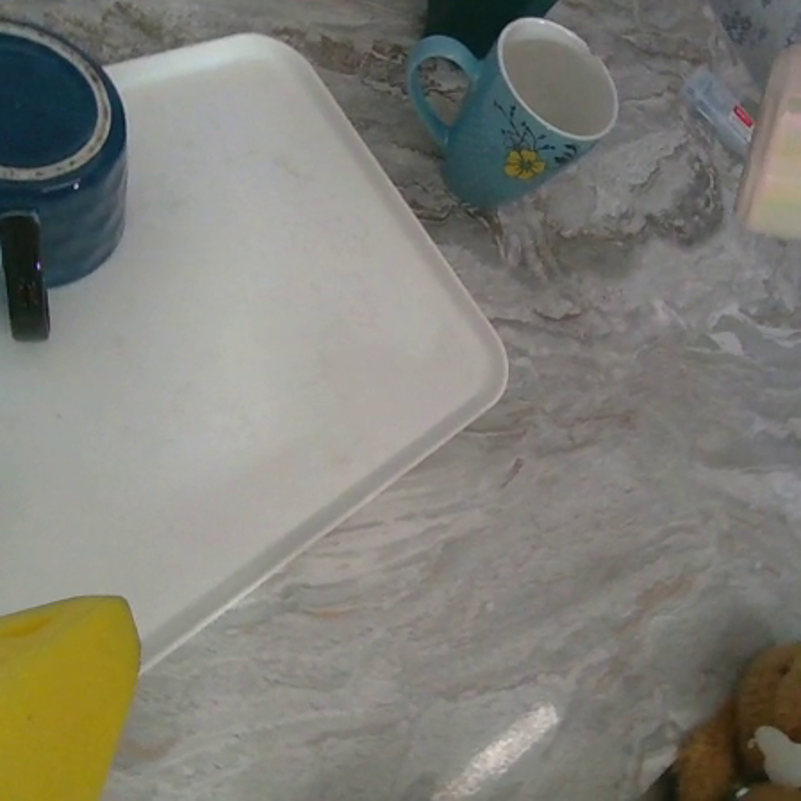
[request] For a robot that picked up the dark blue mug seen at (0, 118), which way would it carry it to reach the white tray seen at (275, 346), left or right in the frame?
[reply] right
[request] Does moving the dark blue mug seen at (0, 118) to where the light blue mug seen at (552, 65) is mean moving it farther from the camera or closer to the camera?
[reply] farther
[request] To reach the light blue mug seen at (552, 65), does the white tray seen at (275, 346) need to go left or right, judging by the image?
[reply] right
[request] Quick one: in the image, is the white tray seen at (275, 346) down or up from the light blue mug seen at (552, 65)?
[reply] down
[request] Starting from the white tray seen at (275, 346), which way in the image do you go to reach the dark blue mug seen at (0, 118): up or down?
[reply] up
